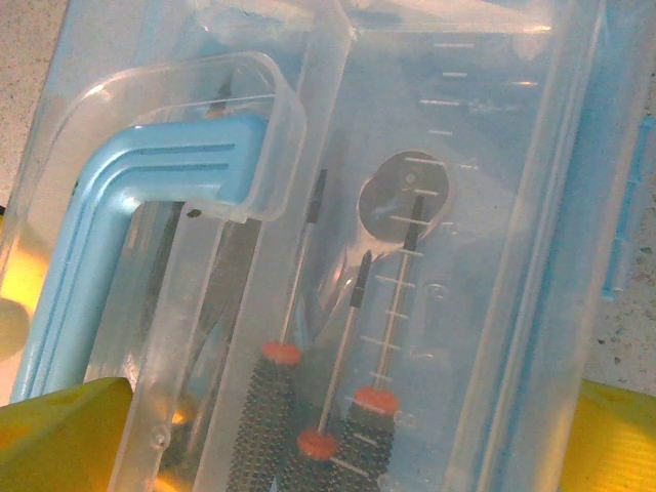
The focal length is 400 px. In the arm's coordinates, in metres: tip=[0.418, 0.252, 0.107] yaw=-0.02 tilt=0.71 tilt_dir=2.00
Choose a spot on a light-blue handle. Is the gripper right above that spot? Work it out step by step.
Light-blue handle: at (149, 153)
Going straight down, the gripper lands at: (406, 359)
Error right in the image ≈ -0.052 m
Error up in the image ≈ 0.065 m
Image right, in the arm's axes = (cos(yaw), sin(yaw)) = (cos(-0.02), sin(-0.02)) = (1.000, -0.020)
Image up, in the arm's axes = (-sin(yaw), cos(yaw)) = (0.020, 1.000)
Move = error right · image right + error up · image up = -0.052 · (1.000, -0.020) + 0.065 · (0.020, 1.000) = (-0.051, 0.066) m
New position = tip + move = (0.418, 0.252) + (-0.051, 0.066) = (0.367, 0.318) m
Distance to move = √((-0.051)² + 0.066²) = 0.083 m
Lined up (within 0.02 m)? 0.083 ≥ 0.02, so no
